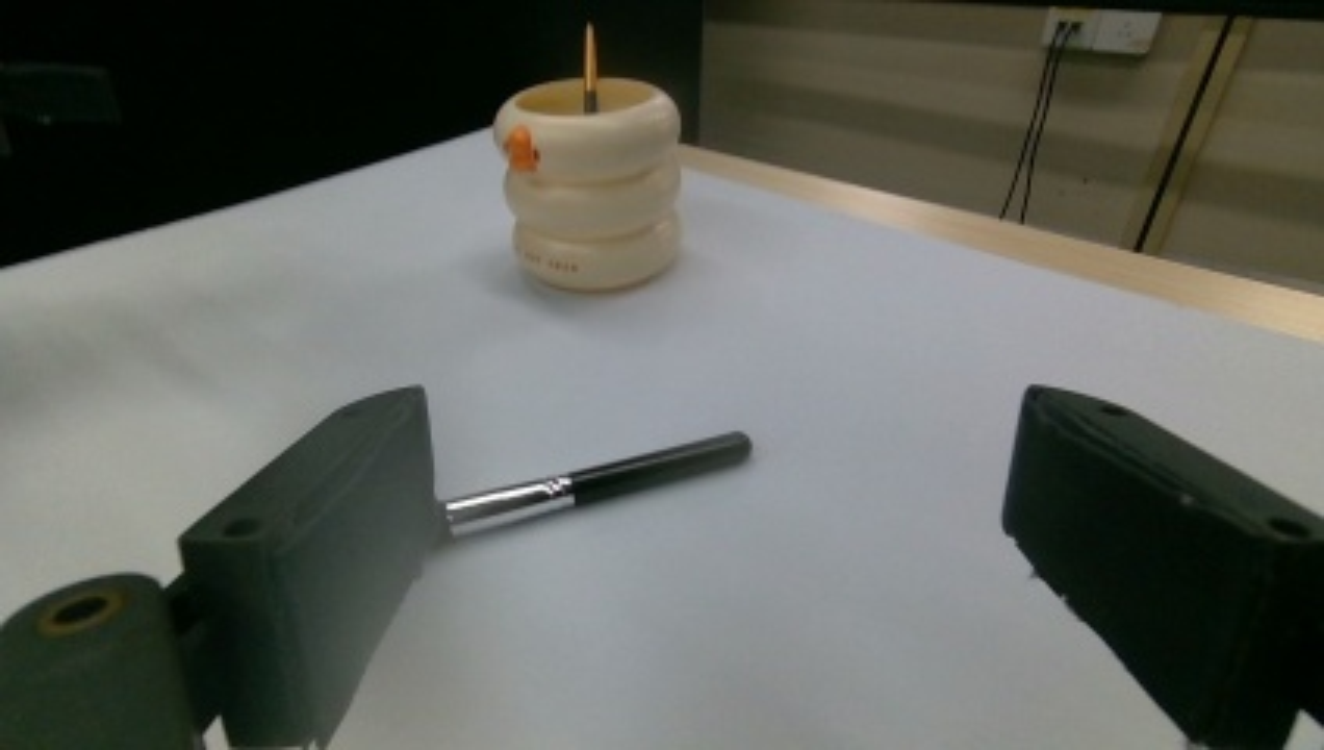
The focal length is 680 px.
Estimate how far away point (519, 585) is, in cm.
22.9
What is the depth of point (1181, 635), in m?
0.069
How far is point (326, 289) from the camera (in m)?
0.412
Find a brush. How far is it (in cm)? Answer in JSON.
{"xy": [610, 473], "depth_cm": 25.8}
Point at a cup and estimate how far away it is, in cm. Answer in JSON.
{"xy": [594, 189], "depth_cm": 35.3}
